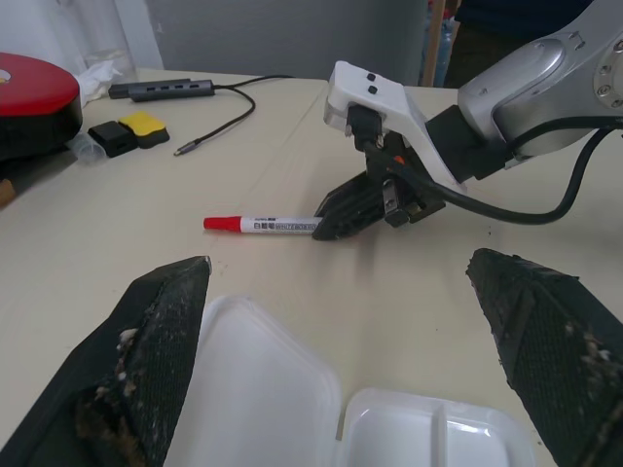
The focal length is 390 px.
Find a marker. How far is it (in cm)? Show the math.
Location: (235, 224)
Edge pixels: (203, 224), (316, 225)
Span in the image = sqrt((316 - 203)**2 + (225 - 224)**2) = 113 px
True span ~ 9.4 cm
Distance from the camera = focal length * true span / span in the image = 390 * 9.4 / 113 = 32.4 cm
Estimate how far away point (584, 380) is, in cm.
6.2
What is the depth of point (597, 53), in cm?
18.7
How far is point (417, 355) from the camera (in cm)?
22.9
